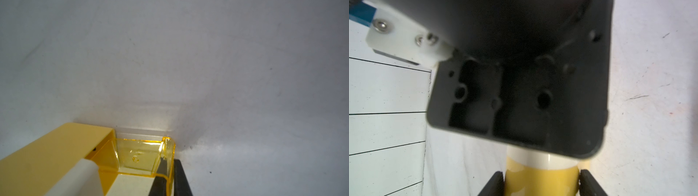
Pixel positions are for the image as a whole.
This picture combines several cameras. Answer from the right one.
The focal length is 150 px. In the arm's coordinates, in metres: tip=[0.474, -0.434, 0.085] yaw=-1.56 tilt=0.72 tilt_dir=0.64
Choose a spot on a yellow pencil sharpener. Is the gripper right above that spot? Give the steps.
Yellow pencil sharpener: at (541, 189)
Spot straight below the gripper: (532, 175)
Gap right in the picture ≈ 0.014 m
Gap up in the picture ≈ 0.003 m
Picture right, in the arm's axes = (cos(yaw), sin(yaw)) = (cos(-1.56), sin(-1.56)) = (0.011, -1.000)
Picture up, in the arm's axes = (-sin(yaw), cos(yaw)) = (1.000, 0.011)
Move = gap right · picture right + gap up · picture up = 0.014 · (0.011, -1.000) + 0.003 · (1.000, 0.011) = (0.003, -0.014) m
Target = tip + move = (0.474, -0.434) + (0.003, -0.014) = (0.477, -0.448) m
Length of the move = √(0.003² + (-0.014)²) = 0.014 m
Lined up (within 0.02 m)? 0.014 < 0.02, so yes
